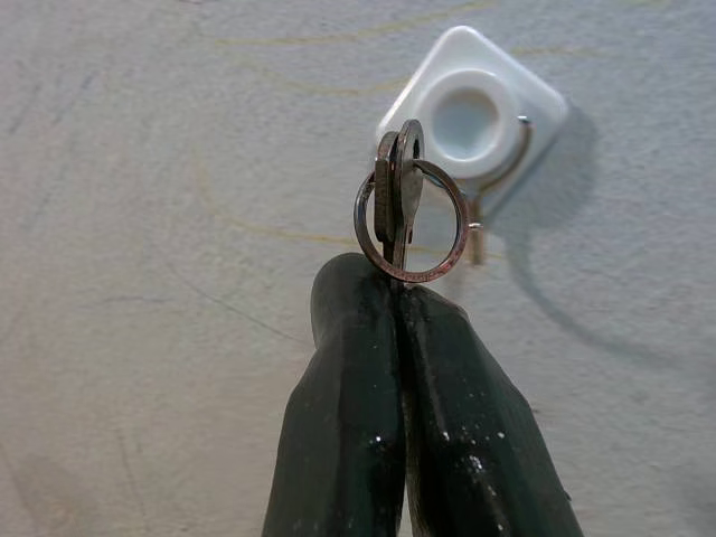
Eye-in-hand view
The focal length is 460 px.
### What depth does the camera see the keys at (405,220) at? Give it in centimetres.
About 10.2 centimetres

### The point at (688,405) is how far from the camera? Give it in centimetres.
About 14.2 centimetres

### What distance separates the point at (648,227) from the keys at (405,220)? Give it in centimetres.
About 8.0 centimetres

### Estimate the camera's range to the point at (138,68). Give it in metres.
About 0.170 metres

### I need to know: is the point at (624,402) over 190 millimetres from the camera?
No

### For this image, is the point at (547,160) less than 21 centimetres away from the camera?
Yes

